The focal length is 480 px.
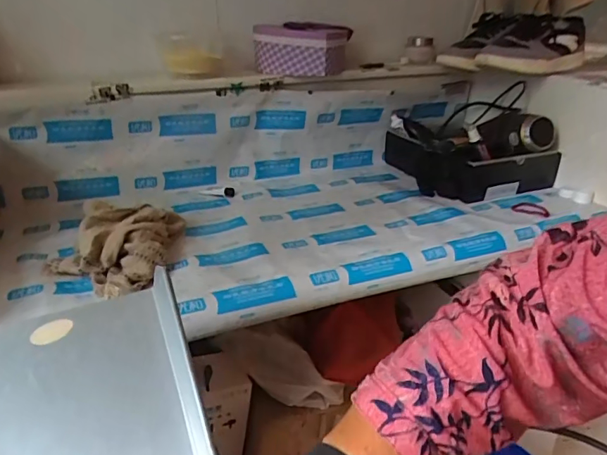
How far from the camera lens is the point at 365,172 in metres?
1.022

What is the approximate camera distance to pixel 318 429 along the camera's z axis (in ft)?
3.091

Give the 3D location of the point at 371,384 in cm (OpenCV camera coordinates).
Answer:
(4.0, 9.3, 28.3)

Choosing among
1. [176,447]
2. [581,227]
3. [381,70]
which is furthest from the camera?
[381,70]

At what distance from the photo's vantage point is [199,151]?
0.901 m

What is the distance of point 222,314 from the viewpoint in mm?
569

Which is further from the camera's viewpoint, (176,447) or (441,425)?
(176,447)

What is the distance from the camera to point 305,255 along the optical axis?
685 mm

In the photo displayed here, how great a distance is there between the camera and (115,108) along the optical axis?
0.793m

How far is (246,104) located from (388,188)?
0.317m

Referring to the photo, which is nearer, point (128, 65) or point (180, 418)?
point (180, 418)

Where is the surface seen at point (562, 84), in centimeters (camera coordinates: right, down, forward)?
(48.5, -26.7, 89.5)

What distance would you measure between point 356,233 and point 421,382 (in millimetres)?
494

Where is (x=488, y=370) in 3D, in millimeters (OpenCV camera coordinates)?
(103, 80, 267)

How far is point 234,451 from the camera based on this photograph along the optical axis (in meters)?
0.951

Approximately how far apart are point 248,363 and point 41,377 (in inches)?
19.72

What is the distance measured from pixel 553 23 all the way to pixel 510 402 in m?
0.856

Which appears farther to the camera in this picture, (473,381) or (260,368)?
(260,368)

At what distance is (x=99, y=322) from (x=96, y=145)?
490mm

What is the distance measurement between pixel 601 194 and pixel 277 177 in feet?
1.986

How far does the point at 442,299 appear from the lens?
104.7 cm

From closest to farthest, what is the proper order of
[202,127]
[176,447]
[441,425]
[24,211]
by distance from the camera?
1. [441,425]
2. [176,447]
3. [24,211]
4. [202,127]

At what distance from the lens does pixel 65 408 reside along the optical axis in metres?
0.373
